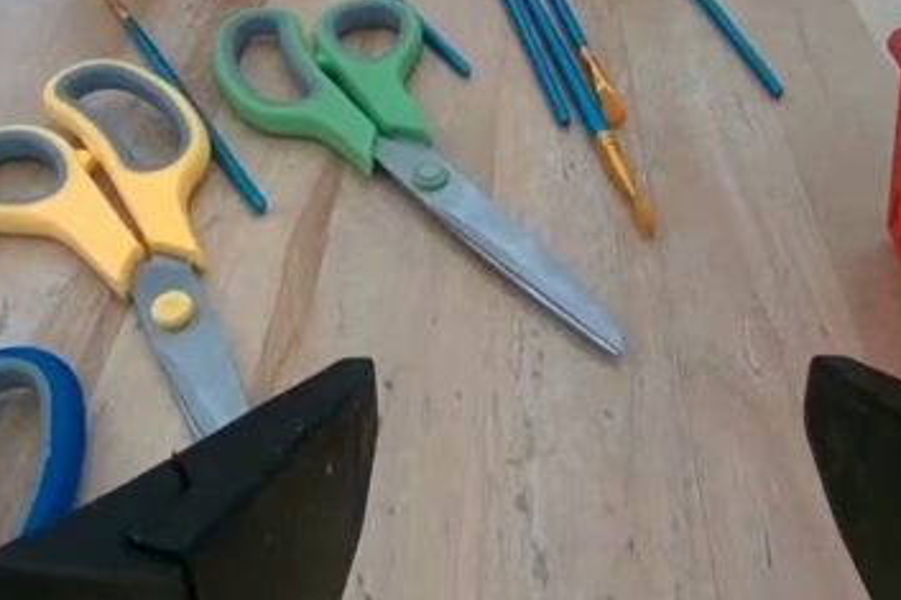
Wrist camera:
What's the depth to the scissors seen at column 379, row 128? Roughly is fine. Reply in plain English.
That's 260mm.
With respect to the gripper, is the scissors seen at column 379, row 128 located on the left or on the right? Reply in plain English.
I'm going with left.
